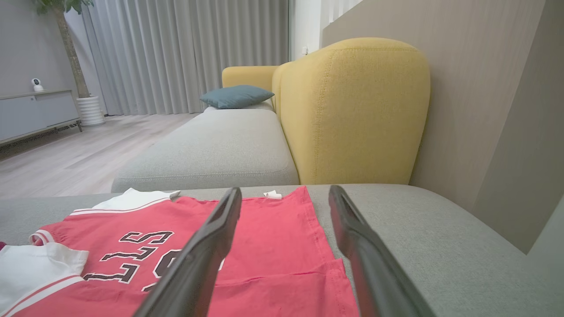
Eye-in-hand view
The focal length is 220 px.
i need the depth for the spot at pixel (121,75)
In m, please.
Answer:
3.27 meters
Estimate the true distance between the spot at pixel (165,73) and the garment seen at (273,237). In m, please.
Answer:
3.90 meters
What's the depth to the garment seen at (273,237)? In m, please.
Answer:
0.30 meters
what depth is the spot at pixel (326,293) at
In m, please.
Answer:
0.21 meters
